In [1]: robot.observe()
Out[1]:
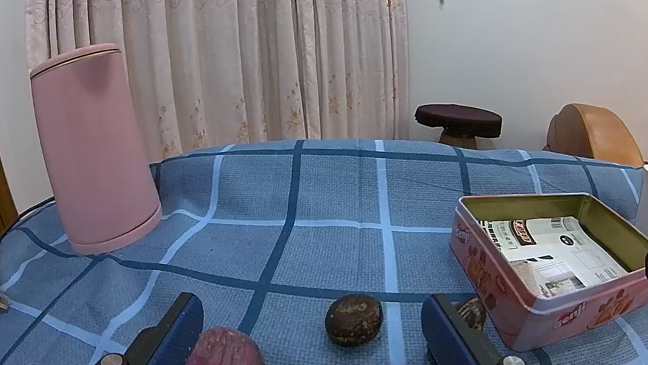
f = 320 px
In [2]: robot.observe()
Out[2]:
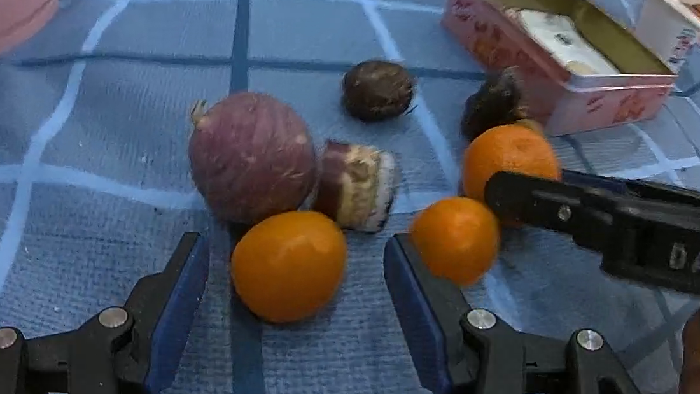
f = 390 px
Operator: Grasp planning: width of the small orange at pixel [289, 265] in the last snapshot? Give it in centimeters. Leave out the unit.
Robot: 3.9
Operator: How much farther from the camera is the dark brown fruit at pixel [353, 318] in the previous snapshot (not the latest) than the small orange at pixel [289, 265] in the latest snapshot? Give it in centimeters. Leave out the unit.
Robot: 7.5
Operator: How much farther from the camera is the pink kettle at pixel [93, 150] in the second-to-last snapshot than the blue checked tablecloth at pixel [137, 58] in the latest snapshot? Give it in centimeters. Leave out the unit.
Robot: 4.1
